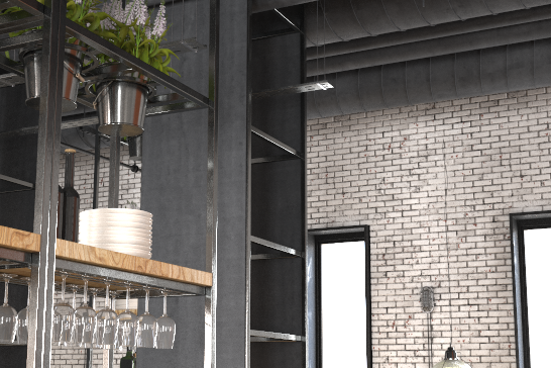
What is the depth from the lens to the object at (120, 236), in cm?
407.8
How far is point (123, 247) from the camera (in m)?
4.048
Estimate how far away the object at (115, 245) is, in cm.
407.2
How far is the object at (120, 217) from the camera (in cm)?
409.1
